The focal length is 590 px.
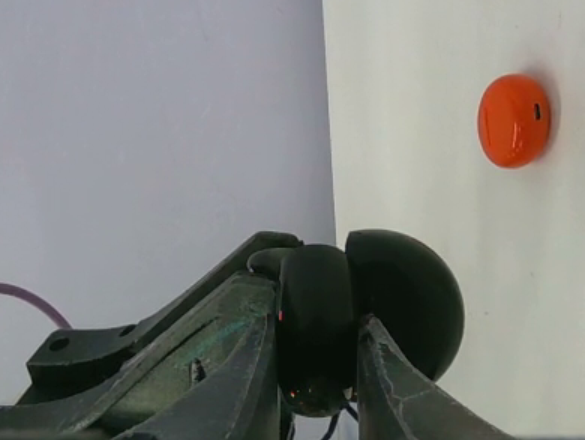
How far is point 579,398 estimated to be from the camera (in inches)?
11.33

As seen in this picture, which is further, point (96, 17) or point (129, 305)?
point (129, 305)

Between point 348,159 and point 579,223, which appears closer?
point 579,223

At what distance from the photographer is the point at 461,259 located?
0.412m

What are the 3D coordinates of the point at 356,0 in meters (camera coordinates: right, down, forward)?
(0.064, -0.216, 0.591)

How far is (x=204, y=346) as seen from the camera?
0.160 m

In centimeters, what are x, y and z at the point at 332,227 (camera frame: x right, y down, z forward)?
(5.8, 1.2, 83.8)

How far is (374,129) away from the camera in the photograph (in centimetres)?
57.8

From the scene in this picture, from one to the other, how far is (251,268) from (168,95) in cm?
64.9

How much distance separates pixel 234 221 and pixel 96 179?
7.29 inches

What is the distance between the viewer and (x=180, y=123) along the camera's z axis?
0.776 meters

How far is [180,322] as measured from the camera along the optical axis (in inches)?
6.42

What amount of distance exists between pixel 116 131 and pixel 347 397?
0.686 m

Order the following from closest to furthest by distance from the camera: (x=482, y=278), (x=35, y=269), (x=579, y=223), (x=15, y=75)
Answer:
(x=579, y=223)
(x=482, y=278)
(x=15, y=75)
(x=35, y=269)

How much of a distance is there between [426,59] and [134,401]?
0.352 m

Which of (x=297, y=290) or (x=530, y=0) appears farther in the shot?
(x=530, y=0)

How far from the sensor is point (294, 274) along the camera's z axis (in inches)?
5.40

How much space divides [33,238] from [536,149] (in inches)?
26.20

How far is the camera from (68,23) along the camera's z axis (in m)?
0.730

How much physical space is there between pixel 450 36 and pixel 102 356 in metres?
0.310

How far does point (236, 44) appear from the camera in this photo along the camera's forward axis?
76.7 centimetres

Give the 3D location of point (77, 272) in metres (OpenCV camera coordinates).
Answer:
(-0.286, 0.071, 0.793)

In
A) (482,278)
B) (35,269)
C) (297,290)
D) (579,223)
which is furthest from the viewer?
(35,269)
